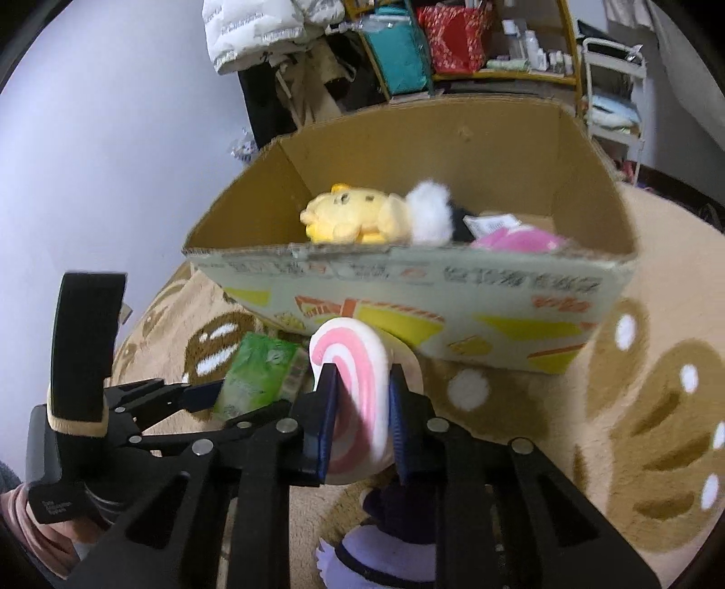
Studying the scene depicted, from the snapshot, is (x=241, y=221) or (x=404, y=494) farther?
(x=241, y=221)

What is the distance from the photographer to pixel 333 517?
138 mm

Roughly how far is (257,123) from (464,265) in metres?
1.104

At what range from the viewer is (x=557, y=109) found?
11.8cm

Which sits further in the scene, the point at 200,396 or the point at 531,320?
the point at 200,396

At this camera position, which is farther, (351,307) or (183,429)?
(183,429)

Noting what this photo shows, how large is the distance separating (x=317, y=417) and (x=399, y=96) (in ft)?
3.384

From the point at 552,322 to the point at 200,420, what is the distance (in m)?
0.282

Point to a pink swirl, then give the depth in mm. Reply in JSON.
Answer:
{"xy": [361, 374], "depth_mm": 112}

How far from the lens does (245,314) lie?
0.264 m

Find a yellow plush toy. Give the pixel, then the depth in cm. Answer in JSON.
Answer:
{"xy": [353, 213], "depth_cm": 19.5}

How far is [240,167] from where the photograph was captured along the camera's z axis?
1.072 m

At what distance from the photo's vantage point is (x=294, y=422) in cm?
7.7

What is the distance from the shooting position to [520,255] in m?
0.075

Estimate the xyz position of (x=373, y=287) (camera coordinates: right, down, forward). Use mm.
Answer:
(5, -6, 119)

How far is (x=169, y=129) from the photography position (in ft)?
2.547

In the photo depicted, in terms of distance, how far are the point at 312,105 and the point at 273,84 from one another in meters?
0.180

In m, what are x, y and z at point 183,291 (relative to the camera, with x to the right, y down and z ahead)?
(-0.248, -0.013, 0.333)

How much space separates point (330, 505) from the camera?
14.4cm
